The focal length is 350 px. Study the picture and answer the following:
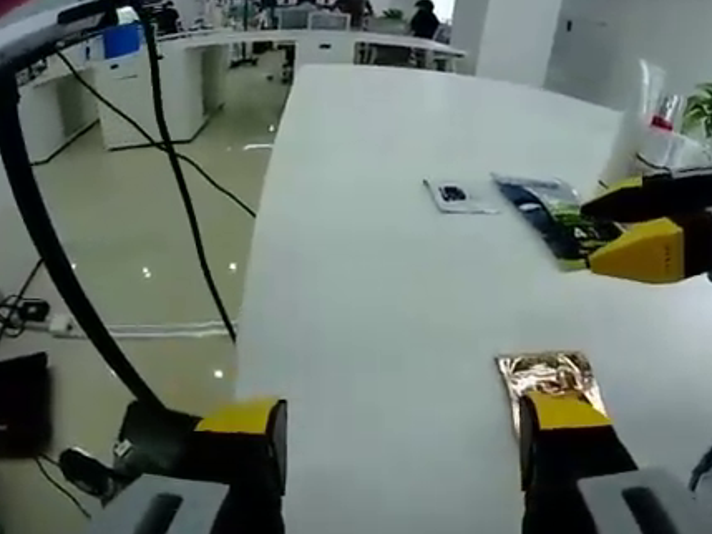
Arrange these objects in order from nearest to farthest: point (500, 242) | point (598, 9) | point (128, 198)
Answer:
point (500, 242), point (128, 198), point (598, 9)

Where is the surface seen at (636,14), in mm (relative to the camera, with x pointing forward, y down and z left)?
(1644, -2134, -2327)

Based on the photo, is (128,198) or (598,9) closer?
(128,198)

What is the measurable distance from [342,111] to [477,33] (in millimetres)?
2599

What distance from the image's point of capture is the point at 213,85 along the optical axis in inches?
99.57

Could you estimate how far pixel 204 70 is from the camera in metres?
2.35

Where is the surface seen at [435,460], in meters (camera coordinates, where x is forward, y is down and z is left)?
(0.137, 0.087, -0.033)

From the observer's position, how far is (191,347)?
1.04 meters

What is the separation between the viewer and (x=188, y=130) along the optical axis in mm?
2207

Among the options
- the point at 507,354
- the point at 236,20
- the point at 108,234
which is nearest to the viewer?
the point at 507,354

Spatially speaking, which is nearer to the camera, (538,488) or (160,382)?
(538,488)

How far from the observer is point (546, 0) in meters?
1.93

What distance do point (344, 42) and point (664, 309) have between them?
236.4cm

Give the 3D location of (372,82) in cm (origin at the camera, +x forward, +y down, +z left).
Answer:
(71.2, -41.5, -2.9)

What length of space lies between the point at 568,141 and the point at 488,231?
0.41 m

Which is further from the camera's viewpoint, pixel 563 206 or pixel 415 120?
pixel 415 120

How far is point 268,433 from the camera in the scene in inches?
3.56

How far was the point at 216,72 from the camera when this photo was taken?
250.1cm

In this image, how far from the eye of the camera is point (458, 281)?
230 millimetres

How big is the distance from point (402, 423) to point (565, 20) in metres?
4.14

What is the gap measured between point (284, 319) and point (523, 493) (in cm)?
15.5

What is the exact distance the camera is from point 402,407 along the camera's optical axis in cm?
15.9

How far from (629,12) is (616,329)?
3.45 m
